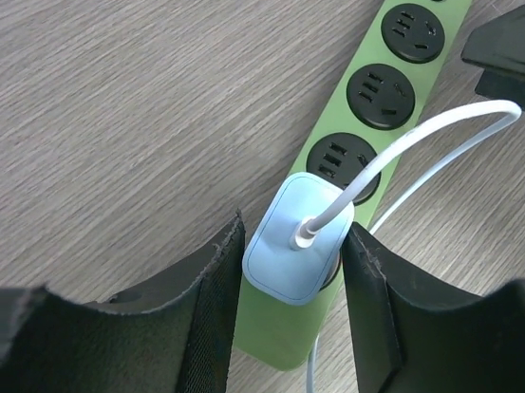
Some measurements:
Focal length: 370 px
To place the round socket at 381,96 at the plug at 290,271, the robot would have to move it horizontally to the left in the image.
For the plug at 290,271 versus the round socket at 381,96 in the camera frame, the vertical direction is down.
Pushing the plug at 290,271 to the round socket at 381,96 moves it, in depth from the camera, farther
